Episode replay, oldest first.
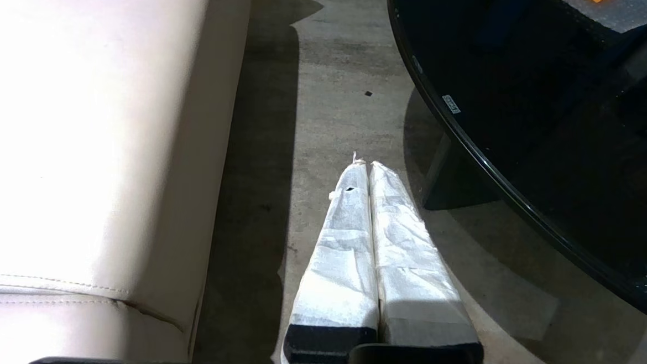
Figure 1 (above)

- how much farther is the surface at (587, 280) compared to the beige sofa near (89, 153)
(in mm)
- 423 mm
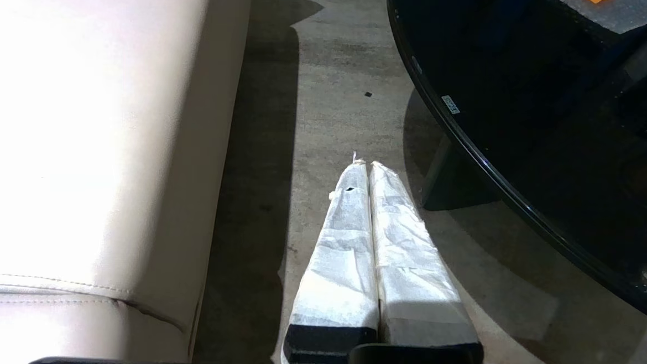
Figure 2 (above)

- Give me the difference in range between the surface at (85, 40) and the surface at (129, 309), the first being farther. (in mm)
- 88 mm
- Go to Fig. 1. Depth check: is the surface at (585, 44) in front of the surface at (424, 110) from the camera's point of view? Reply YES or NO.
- YES
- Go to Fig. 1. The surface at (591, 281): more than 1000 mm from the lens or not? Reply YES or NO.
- NO
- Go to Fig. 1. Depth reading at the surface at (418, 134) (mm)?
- 931 mm
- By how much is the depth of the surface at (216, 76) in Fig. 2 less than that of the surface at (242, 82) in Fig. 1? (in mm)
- 439 mm
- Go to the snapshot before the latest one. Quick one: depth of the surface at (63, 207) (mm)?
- 295 mm
